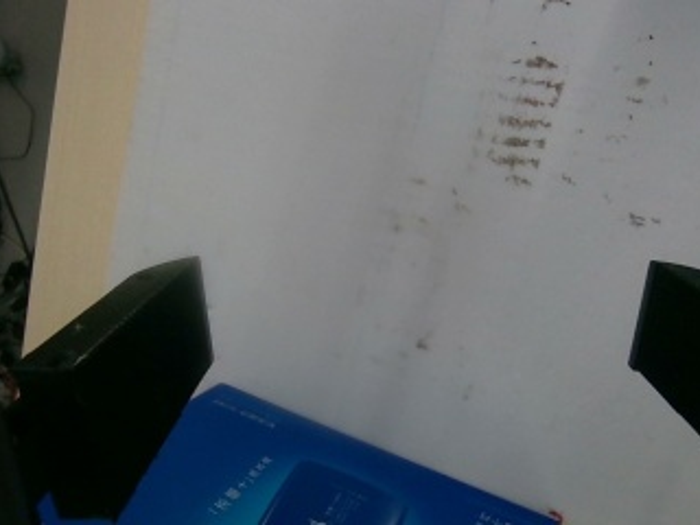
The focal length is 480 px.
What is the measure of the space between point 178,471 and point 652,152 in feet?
0.999

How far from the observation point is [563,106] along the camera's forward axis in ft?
0.855

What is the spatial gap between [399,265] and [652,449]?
18.3cm

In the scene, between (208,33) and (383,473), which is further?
(208,33)

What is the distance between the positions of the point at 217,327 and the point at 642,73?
1.014ft

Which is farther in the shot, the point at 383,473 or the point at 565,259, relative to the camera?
the point at 383,473

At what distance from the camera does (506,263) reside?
28.0 cm

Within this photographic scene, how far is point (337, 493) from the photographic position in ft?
0.858

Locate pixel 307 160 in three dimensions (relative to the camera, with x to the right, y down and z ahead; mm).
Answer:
(-27, -66, 311)

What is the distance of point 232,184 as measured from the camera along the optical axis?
1.079ft

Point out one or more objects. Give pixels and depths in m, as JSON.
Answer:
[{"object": "blue box", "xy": [324, 486], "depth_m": 0.264}]

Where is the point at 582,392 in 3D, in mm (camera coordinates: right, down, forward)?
(138, 77, 274)

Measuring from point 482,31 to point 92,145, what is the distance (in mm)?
296

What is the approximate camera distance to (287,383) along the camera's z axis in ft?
1.092

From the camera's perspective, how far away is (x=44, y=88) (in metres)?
1.239

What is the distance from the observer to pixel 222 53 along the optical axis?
1.053 ft

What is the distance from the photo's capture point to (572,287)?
0.270 metres

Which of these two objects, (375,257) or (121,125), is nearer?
(375,257)
